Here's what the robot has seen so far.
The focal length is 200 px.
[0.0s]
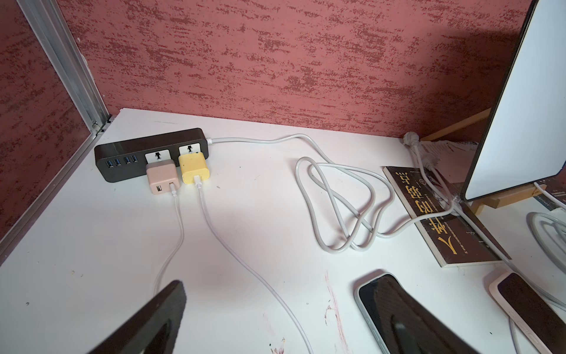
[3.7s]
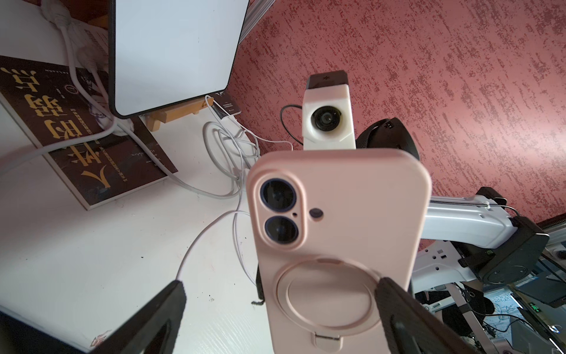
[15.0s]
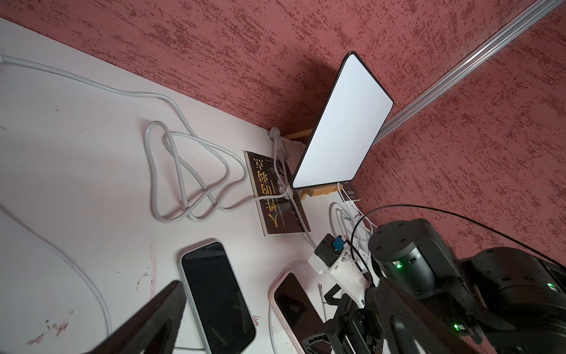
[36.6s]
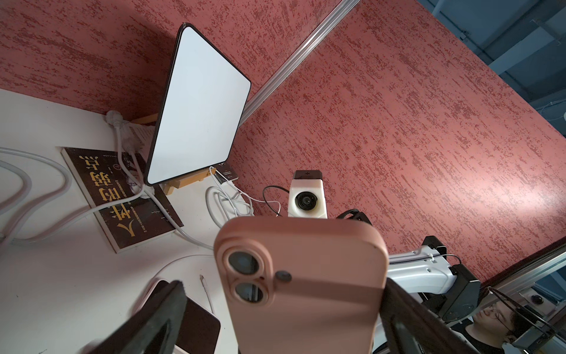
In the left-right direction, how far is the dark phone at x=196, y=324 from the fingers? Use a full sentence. For the fingers to line up with the dark phone at x=196, y=324, the hand should shift 15cm to the left.
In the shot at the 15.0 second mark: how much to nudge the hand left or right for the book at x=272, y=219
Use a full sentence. To line the gripper up with the book at x=272, y=219, it needs to move 2cm to the left.
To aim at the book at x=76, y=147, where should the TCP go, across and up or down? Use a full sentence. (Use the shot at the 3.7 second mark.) Getting the TCP in line with the book at x=76, y=147 takes 27cm to the left and 0cm up.
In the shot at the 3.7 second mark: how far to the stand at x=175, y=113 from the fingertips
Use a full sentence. From the end effector fingertips to the stand at x=175, y=113 it is 38cm.
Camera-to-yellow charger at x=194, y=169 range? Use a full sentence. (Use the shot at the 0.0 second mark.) From where the picture was taken, the yellow charger at x=194, y=169 is about 33cm away.
